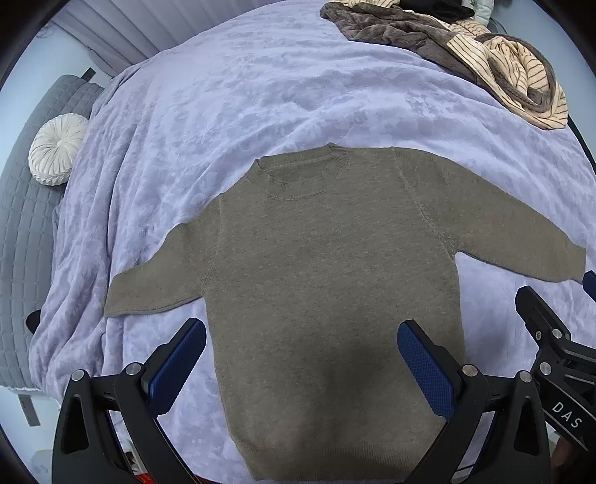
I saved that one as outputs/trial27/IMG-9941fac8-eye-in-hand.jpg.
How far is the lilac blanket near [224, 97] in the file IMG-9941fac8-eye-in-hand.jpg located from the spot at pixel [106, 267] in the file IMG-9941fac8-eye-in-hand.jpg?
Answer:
Roughly 56 cm in a straight line.
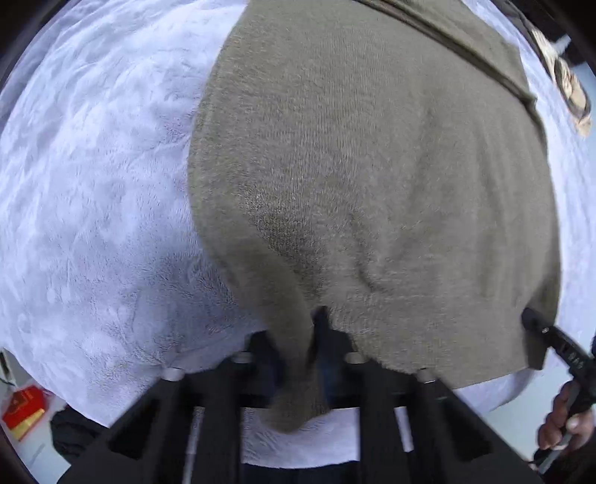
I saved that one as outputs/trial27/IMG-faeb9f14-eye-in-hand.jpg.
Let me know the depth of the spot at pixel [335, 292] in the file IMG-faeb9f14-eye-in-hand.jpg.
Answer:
Depth: 13 cm.
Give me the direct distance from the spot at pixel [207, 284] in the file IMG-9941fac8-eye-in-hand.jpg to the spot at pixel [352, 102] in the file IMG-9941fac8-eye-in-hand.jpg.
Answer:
That's roughly 44 cm.
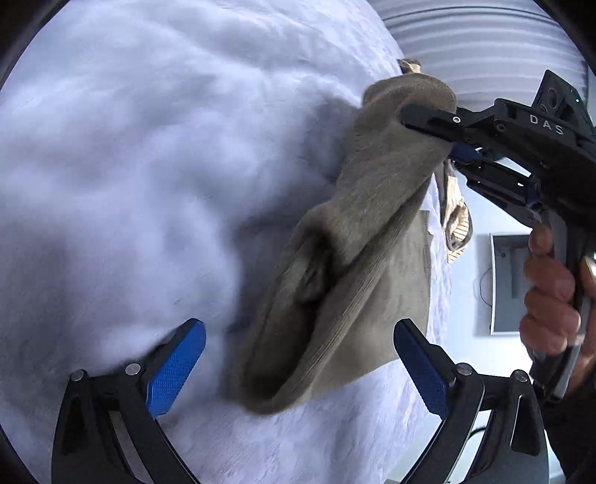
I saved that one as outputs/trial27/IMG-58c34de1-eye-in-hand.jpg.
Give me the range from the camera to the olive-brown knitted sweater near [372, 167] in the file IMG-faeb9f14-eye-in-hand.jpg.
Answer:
The depth is 12 cm.
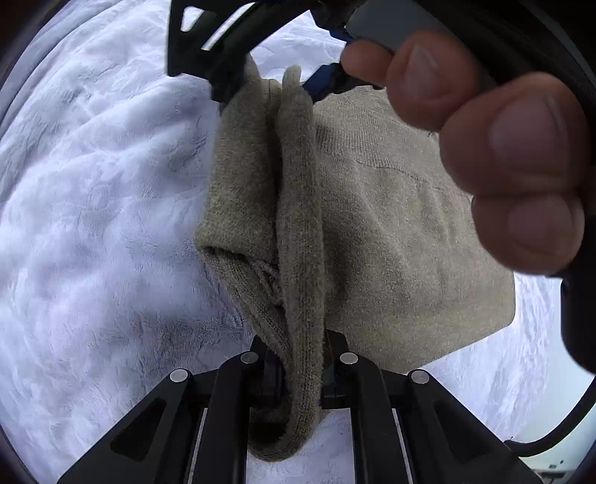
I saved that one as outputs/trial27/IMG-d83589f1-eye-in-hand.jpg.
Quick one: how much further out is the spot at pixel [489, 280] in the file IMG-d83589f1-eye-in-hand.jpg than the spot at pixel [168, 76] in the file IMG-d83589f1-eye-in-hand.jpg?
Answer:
It's 5 cm farther away.
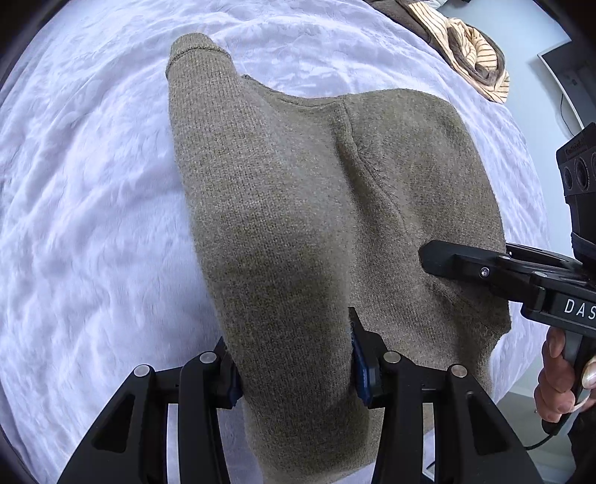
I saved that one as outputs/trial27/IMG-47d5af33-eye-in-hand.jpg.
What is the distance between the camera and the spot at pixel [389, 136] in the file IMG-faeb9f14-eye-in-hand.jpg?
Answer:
That's 12 cm.
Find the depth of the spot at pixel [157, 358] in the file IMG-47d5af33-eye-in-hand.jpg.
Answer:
About 17 cm from the camera.
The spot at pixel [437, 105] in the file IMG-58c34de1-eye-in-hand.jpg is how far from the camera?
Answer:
Looks like 12 cm.
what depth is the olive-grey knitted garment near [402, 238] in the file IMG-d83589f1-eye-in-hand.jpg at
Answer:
18 cm or so.
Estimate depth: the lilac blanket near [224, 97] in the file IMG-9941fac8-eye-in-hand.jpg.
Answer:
Maybe 47 cm.
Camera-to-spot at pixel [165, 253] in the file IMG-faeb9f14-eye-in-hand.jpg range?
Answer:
Around 11 cm.
